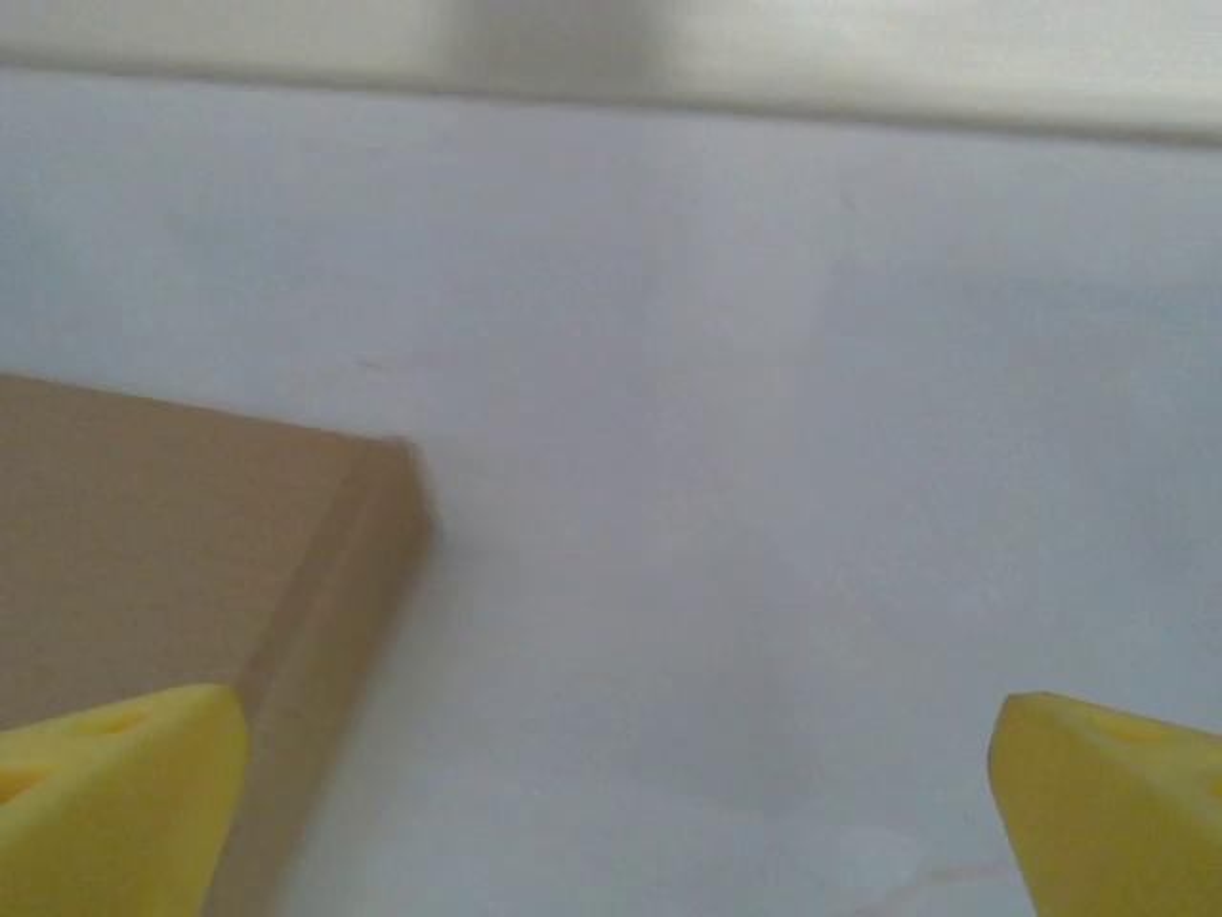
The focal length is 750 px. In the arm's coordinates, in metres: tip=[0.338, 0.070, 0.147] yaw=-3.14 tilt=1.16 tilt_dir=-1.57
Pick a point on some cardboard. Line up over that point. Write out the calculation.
Cardboard: at (184, 545)
Where the gripper would land: (615, 905)
Offset right in the image ≈ -0.122 m
Offset up in the image ≈ 0.080 m
Image right, in the arm's axes = (cos(yaw), sin(yaw)) = (cos(-3.14), sin(-3.14)) = (-1.000, -0.002)
Image up, in the arm's axes = (-sin(yaw), cos(yaw)) = (0.002, -1.000)
Move = offset right · image right + offset up · image up = -0.122 · (-1.000, -0.002) + 0.080 · (0.002, -1.000) = (0.122, -0.080) m
Target = tip + move = (0.338, 0.070) + (0.122, -0.080) = (0.460, -0.010) m
Distance to move = √(0.122² + (-0.080)²) = 0.146 m
Lined up before the move (within 0.02 m)? 0.146 ≥ 0.02, so no
